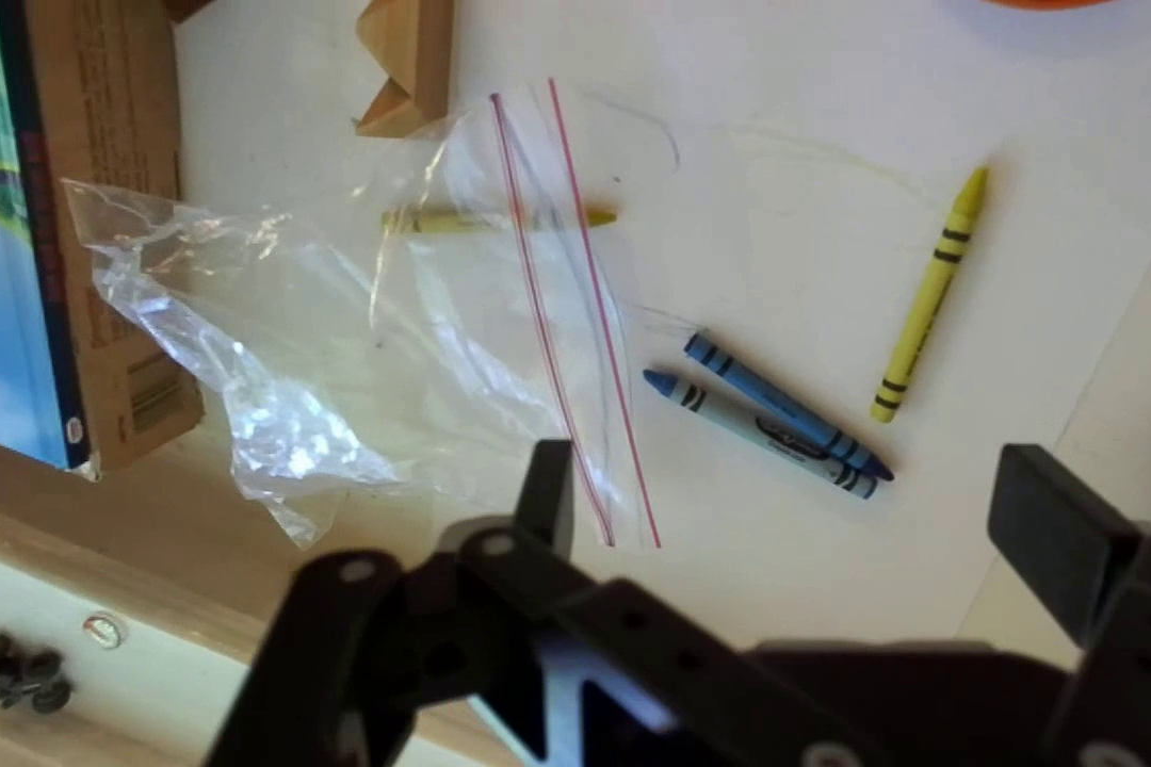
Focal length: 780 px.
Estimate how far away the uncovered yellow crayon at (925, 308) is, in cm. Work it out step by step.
Actual span ~ 8.5 cm
Edge pixels: (880, 421), (983, 167)
Apparent span = sqrt((983 - 880)**2 + (421 - 167)**2) = 274 px
Distance = focal length * actual span / apparent span = 780 * 8.5 / 274 = 24.2 cm
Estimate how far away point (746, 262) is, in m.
0.25
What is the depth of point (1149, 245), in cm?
22.0
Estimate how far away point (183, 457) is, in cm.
36.4
